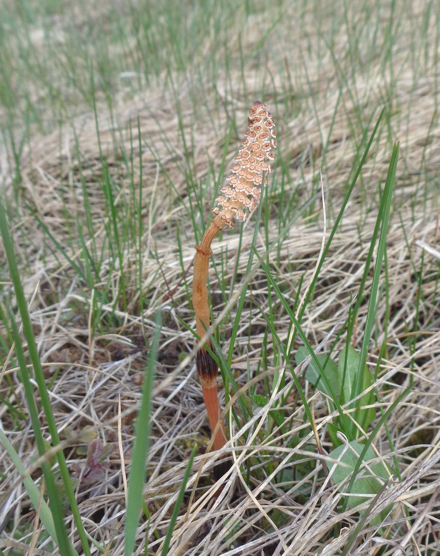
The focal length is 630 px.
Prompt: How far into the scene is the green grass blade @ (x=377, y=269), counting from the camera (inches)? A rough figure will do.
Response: 10 in

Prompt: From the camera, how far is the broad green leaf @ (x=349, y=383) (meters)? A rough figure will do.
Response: 0.30 m

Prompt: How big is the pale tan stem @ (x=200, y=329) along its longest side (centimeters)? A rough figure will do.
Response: 9 cm

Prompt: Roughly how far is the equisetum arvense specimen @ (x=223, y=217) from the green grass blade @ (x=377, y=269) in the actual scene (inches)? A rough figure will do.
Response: 3 in

